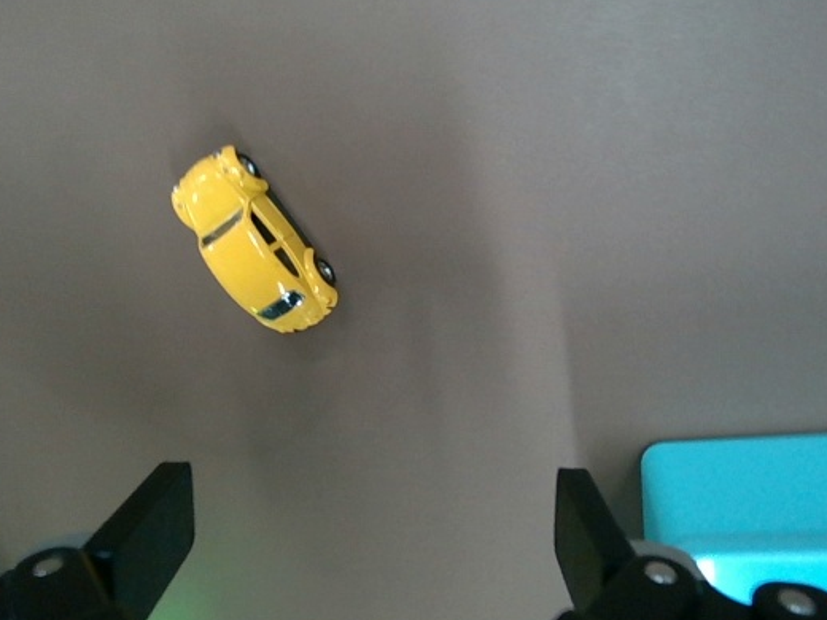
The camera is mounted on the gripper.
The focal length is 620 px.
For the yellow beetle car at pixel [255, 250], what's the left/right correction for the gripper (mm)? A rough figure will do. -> left by 70mm
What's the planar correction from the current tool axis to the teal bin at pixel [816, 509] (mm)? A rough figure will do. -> right by 186mm / down by 52mm
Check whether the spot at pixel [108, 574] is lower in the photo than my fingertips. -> yes
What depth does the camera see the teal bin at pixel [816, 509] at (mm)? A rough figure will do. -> roughly 267mm
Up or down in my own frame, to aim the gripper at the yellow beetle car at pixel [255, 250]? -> up
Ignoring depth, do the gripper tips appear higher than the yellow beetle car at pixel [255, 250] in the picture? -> no
